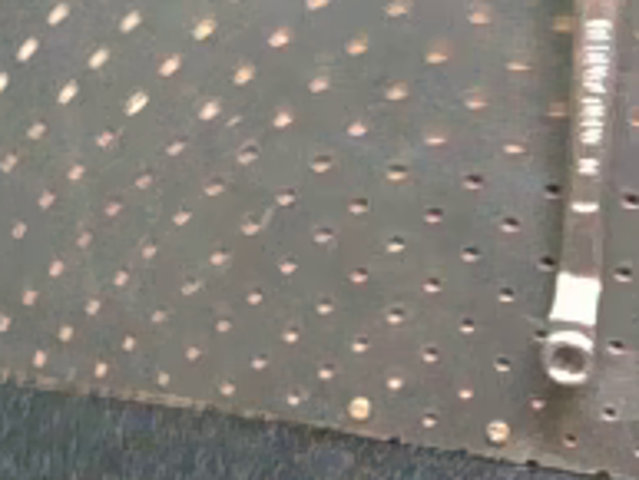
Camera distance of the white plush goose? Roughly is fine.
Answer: I don't see any white plush goose in this image.
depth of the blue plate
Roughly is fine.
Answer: I can't spot any blue plate.
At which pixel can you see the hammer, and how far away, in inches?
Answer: I don't see a hammer.
